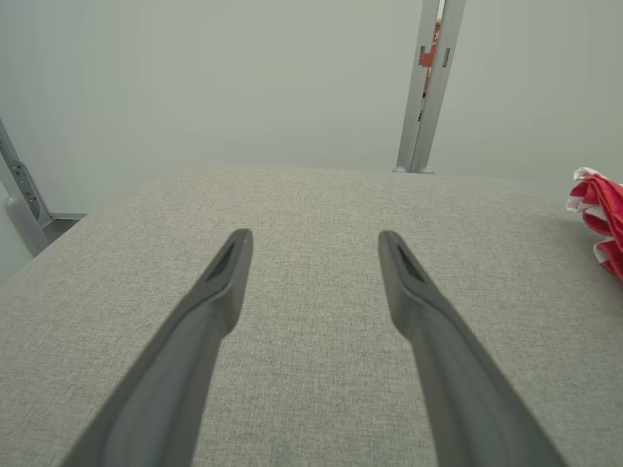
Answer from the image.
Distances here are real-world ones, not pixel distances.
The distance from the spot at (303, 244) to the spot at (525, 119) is 66.8 cm.
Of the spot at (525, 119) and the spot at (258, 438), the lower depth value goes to the spot at (258, 438).
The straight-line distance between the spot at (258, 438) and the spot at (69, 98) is 85.7 cm.
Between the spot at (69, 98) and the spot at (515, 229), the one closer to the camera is the spot at (515, 229).
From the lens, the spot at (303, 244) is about 29.1 cm away.
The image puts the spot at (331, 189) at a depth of 38.6 cm.
